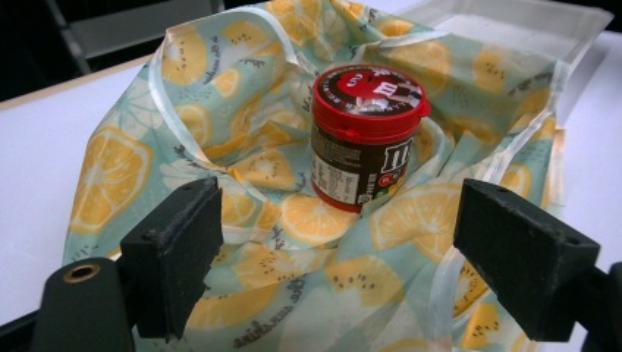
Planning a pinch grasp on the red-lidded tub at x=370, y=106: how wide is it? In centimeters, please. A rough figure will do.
Approximately 6 centimeters.
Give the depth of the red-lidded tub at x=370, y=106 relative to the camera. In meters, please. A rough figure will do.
Approximately 0.17 meters.
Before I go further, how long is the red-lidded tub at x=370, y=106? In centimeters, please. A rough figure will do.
Approximately 9 centimeters.
